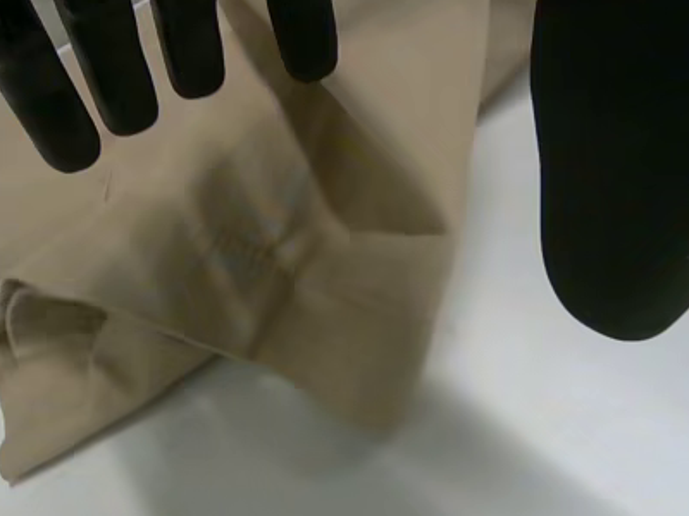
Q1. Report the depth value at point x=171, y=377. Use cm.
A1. Approximately 23.7 cm.

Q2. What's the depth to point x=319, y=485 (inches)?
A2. 7.8 in or so.

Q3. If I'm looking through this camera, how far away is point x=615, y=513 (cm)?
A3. Looks like 17.2 cm.

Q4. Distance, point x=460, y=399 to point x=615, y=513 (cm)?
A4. That's roughly 5.1 cm.

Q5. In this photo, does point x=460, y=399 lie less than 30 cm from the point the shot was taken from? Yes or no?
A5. yes

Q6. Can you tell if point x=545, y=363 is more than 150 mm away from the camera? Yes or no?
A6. yes

